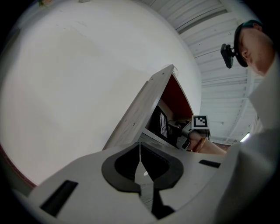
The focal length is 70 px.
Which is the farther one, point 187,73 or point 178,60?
point 187,73

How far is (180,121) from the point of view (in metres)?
0.389

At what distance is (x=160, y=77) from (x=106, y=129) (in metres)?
0.274

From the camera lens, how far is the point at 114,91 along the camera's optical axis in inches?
9.30

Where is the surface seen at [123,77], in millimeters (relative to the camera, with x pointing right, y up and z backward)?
(-68, 141, -252)

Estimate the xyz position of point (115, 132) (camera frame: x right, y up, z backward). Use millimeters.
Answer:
(-88, -78, -230)

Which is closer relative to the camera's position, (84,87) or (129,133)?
(129,133)

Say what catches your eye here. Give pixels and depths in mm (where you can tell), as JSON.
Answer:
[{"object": "black square marker", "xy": [200, 122]}, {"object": "red inner panel", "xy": [175, 99], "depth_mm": 297}, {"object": "plain white wall", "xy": [78, 78]}]

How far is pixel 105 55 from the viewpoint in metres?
0.206

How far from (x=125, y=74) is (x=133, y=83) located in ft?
0.169

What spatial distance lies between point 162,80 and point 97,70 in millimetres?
238

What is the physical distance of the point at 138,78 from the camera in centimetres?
28.7

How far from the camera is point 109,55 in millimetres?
214

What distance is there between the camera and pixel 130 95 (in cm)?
27.1

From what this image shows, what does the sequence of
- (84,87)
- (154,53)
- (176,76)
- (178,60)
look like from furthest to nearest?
(178,60) → (154,53) → (176,76) → (84,87)

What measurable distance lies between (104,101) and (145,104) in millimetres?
150

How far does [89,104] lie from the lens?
19.3 centimetres

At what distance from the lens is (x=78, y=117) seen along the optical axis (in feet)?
0.576
